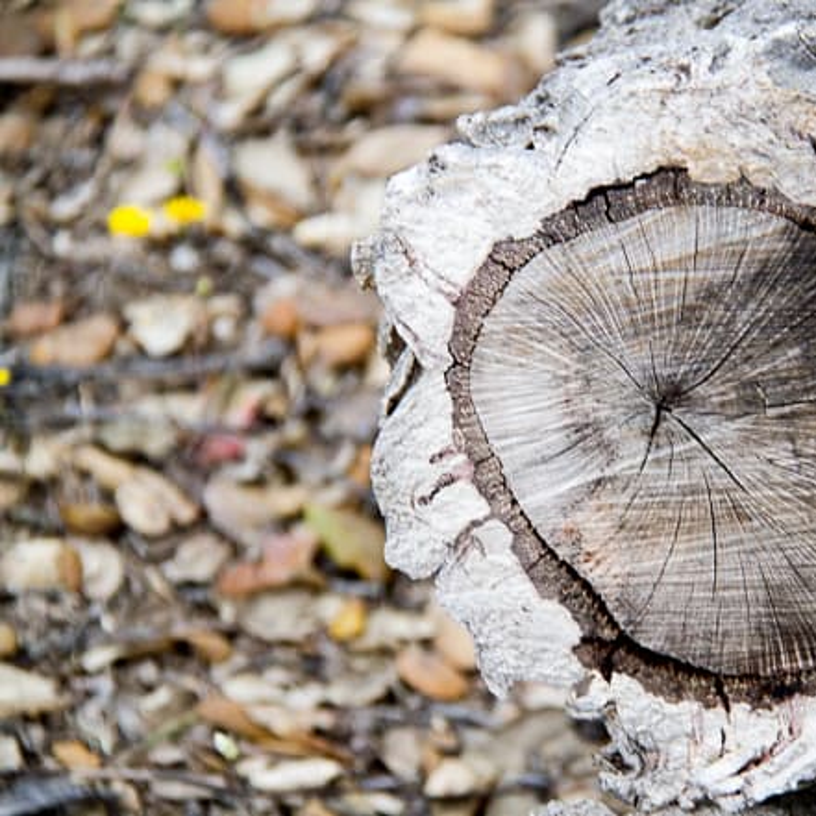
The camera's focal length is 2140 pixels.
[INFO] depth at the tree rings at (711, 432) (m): 0.659
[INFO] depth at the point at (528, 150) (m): 0.672
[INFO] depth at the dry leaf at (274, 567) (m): 0.894
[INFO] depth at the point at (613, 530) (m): 0.678
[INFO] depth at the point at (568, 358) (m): 0.669
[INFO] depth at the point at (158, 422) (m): 0.943
